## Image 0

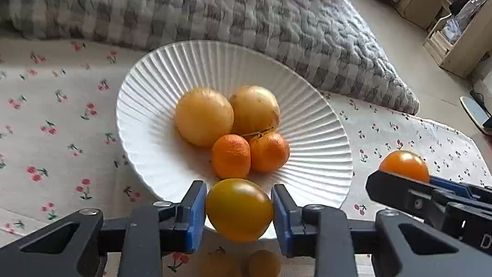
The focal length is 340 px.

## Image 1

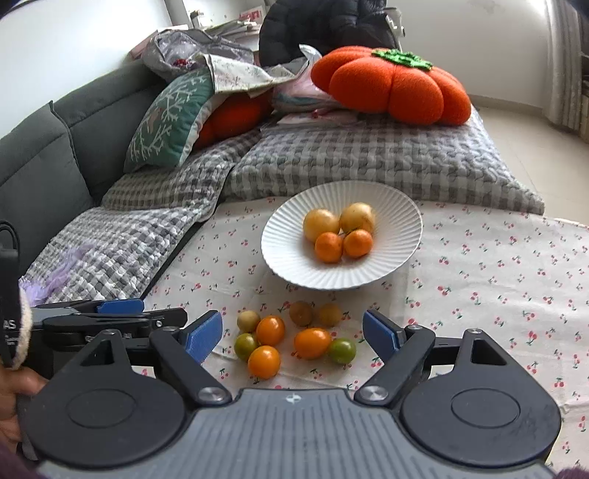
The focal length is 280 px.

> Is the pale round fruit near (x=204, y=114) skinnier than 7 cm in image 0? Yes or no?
Yes
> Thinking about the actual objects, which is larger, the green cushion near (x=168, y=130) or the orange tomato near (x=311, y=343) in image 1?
The green cushion
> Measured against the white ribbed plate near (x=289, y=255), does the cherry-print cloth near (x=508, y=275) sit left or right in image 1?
Right
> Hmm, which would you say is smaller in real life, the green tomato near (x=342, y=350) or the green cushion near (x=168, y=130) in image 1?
The green tomato
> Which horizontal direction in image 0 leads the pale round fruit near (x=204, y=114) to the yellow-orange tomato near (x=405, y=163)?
Right
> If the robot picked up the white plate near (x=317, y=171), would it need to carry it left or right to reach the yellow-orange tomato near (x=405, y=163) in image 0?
Right
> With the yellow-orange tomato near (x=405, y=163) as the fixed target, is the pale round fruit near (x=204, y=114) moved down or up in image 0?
Down
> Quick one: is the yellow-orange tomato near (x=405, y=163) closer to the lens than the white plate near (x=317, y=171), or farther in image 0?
Closer
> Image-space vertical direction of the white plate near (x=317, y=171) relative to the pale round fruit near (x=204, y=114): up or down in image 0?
Down
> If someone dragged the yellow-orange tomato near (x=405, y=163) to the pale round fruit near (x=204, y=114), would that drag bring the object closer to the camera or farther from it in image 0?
Farther
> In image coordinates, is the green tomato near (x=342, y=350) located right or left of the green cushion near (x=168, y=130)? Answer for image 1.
Right
